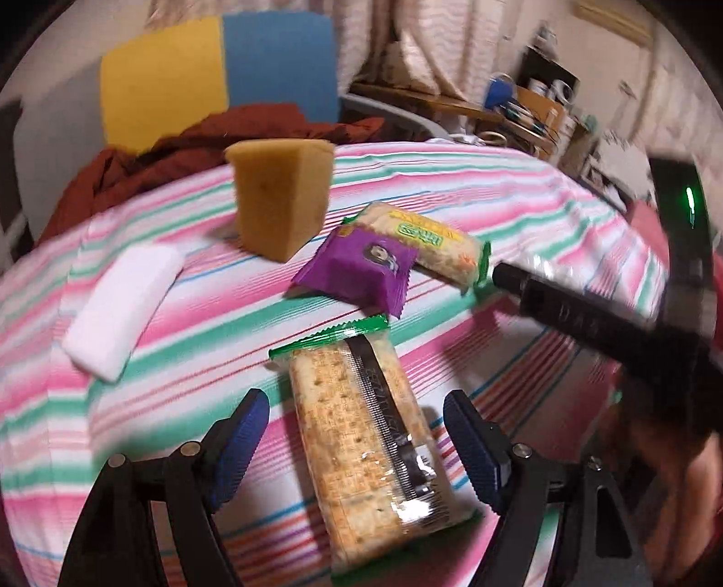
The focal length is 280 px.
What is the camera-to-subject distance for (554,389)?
0.439 ft

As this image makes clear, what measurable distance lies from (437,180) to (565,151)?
230.8 cm

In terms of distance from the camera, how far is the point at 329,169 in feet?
0.538

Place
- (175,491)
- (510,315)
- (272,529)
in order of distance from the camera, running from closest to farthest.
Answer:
(175,491) → (272,529) → (510,315)

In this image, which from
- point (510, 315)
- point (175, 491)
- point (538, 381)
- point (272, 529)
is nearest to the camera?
point (175, 491)

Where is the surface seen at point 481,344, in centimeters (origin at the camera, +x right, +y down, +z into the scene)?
(7.1, 2.9, 15.3)

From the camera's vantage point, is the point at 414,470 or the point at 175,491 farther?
the point at 414,470

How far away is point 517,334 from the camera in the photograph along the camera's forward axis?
0.527 ft

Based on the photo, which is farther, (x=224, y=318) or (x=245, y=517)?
(x=224, y=318)

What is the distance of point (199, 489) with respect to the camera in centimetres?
5.1

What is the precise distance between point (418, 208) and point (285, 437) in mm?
223

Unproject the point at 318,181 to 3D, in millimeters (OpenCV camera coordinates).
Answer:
(-26, -70, 162)

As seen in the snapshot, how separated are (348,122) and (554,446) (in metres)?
1.046

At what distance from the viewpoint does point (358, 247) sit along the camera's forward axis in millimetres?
155

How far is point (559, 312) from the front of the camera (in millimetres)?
97

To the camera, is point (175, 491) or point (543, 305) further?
point (543, 305)

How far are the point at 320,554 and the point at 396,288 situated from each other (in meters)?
0.136

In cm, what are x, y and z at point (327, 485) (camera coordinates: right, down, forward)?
(-1.2, 6.7, 8.0)

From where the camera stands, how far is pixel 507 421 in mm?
119

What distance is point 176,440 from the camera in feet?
0.308

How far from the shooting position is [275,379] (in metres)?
0.124

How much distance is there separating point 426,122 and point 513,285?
63.3 centimetres

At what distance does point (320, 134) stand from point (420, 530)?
0.490 m
